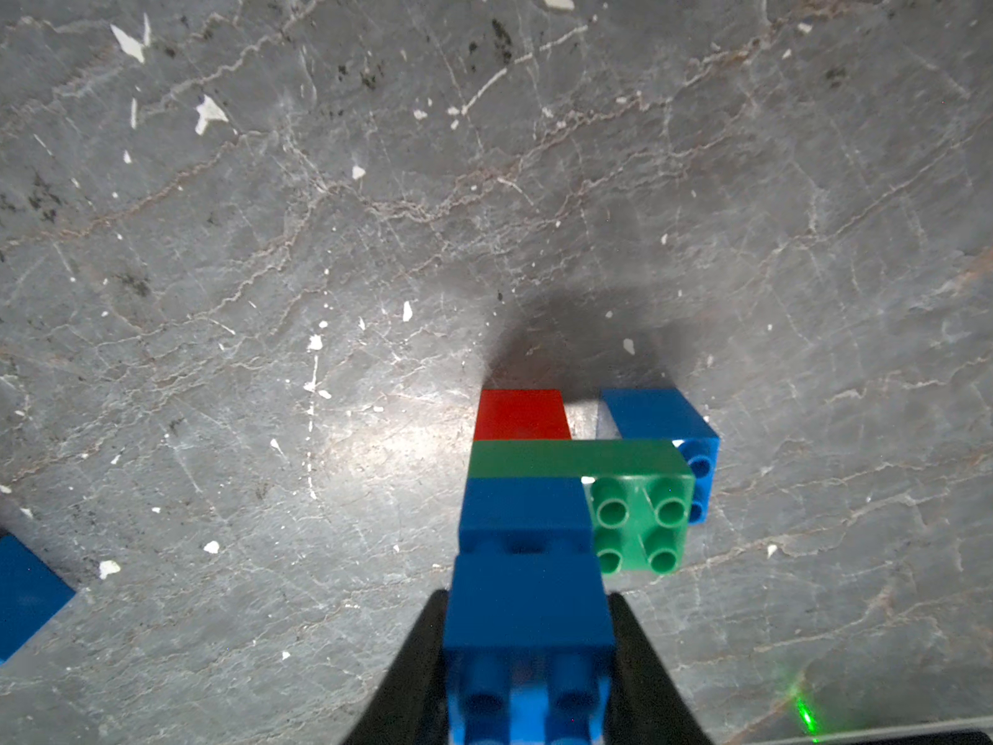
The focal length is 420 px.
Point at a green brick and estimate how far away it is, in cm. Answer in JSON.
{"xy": [642, 490], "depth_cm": 11.6}
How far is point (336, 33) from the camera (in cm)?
12.4
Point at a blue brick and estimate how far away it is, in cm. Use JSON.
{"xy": [550, 624], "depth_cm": 7.4}
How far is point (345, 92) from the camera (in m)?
0.129
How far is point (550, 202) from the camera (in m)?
0.143
